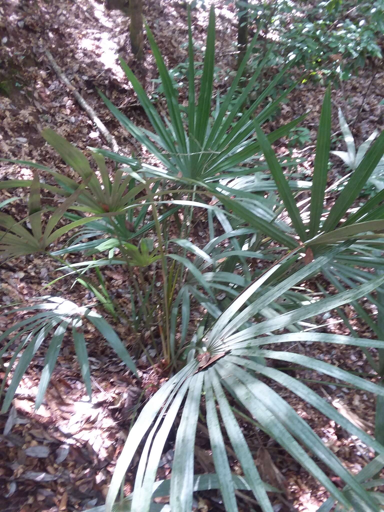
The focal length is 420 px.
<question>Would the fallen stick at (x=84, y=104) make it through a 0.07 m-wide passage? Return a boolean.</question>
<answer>true</answer>
